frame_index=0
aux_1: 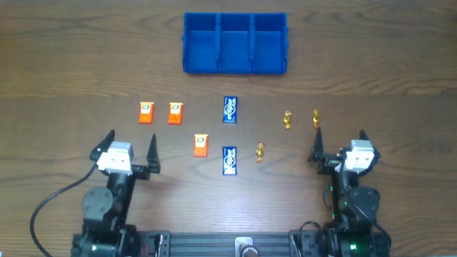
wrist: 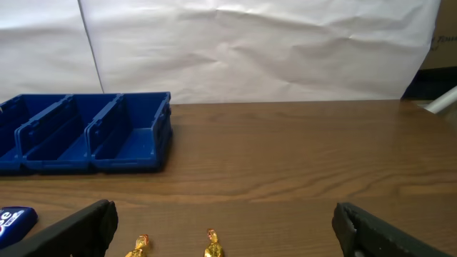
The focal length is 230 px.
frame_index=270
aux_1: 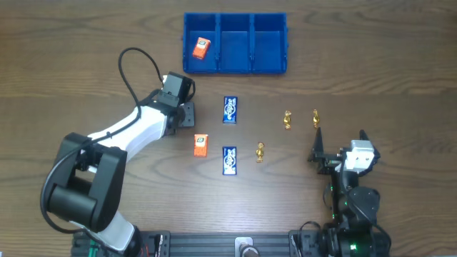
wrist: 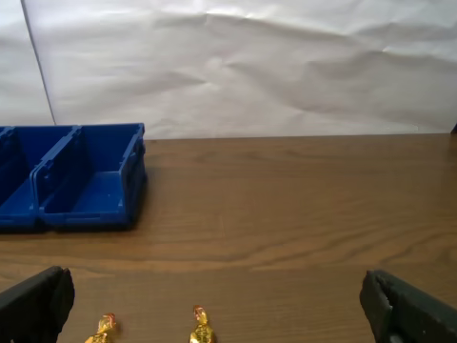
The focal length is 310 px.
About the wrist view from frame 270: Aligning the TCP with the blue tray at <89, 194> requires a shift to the left.
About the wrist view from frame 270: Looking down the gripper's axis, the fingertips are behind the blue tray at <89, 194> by 12 in.
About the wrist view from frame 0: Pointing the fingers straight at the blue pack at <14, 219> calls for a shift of 10 in to the left and 6 in down.
